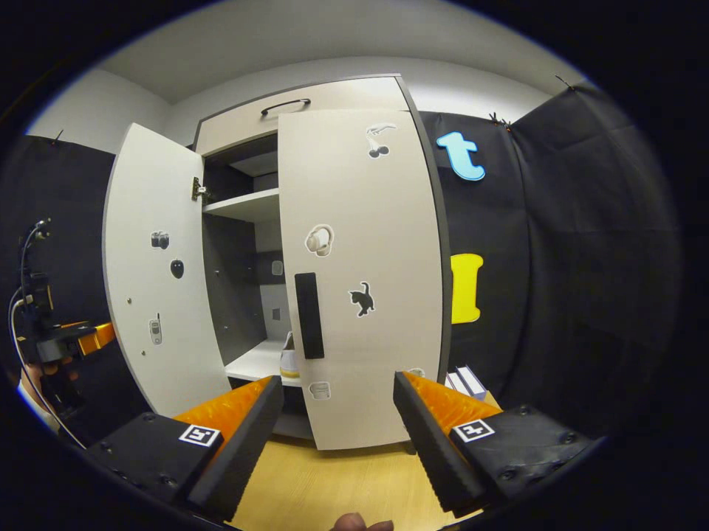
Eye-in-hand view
how far point x=475, y=198 from point x=348, y=96
(in centimeters)
Answer: 71.1 centimetres
Tell me how far into the scene point x=420, y=189 sits, measured from the camera. (in centimeters)
Answer: 37.8 centimetres
Which of point x=475, y=198 and point x=388, y=201 is at the front, depth-wise?
Answer: point x=388, y=201
